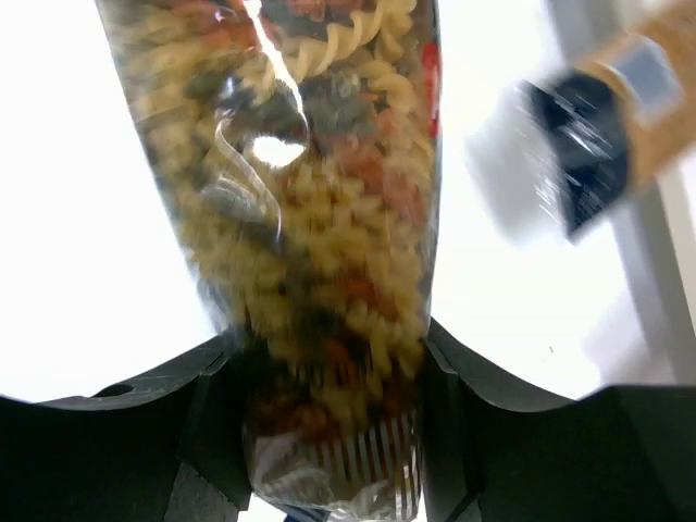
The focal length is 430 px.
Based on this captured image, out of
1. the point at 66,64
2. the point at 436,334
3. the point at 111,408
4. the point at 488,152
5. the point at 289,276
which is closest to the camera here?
the point at 111,408

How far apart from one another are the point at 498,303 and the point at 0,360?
29.8 centimetres

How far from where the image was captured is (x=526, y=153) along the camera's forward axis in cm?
29.2

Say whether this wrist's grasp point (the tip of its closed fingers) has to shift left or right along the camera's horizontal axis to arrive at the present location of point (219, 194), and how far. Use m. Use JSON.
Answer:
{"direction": "left", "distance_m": 0.022}

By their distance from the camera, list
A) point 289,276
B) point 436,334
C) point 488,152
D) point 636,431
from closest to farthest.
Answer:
point 636,431
point 289,276
point 436,334
point 488,152

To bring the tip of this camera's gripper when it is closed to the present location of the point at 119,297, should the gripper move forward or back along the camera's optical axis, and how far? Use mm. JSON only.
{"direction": "forward", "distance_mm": 76}

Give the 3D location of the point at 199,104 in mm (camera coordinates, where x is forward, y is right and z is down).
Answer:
(81, -30, -29)

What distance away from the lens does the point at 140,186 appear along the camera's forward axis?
218mm

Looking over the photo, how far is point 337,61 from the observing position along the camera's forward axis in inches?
3.17

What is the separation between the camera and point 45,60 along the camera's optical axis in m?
0.20

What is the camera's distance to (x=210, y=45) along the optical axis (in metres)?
0.08

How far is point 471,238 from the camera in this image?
290 millimetres

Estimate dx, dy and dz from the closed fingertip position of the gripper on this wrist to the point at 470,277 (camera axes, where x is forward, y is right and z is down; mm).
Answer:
(147, 84, -5)

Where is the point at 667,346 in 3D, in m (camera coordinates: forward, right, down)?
(0.380, 0.278, 0.080)

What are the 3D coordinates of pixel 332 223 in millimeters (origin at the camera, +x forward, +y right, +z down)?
(83, -5, -7)

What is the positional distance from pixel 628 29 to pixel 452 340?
20.6 centimetres

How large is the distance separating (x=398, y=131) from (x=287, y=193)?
0.085 ft

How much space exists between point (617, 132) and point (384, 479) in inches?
7.12

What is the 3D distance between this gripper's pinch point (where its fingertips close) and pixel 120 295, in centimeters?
14.2

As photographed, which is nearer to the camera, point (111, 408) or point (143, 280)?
point (111, 408)

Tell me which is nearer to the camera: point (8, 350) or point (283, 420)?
point (283, 420)

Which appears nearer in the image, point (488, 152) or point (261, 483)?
point (261, 483)

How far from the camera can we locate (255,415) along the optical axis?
9.7cm

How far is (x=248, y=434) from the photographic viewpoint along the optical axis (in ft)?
0.33

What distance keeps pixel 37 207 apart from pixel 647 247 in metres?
0.42

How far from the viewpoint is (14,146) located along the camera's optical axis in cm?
19.7
